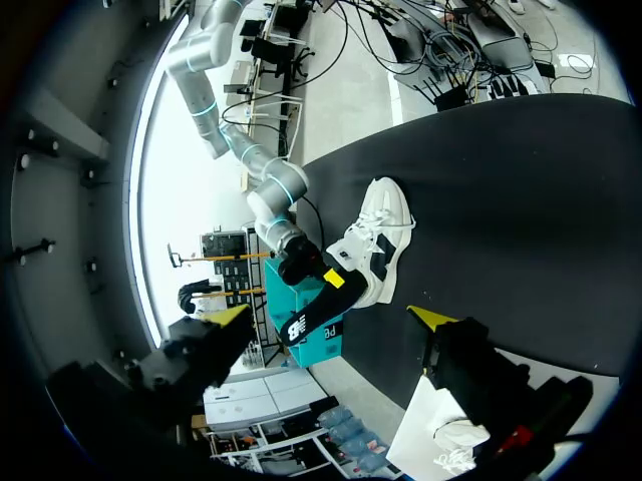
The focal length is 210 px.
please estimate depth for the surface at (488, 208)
255 mm
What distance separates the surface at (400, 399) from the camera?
410 mm
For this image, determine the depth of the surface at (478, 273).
273 mm
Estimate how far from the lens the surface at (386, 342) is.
473 mm
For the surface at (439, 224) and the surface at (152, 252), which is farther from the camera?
the surface at (152, 252)
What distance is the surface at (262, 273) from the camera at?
3365 mm
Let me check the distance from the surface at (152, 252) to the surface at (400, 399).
3494 mm
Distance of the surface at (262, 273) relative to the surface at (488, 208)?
3437 mm
